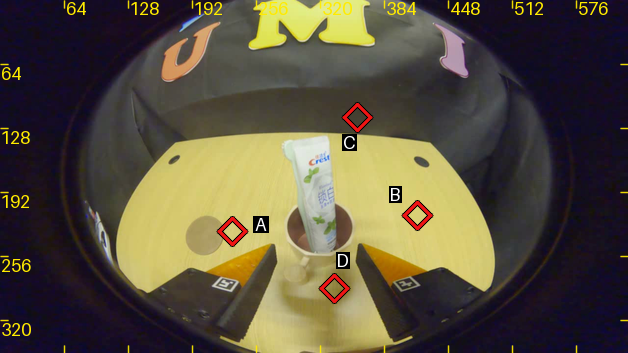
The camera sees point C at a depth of 434 millimetres.
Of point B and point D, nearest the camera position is point D.
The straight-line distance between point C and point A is 467 millimetres.
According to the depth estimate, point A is 244 millimetres from the camera.
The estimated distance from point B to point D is 227 millimetres.
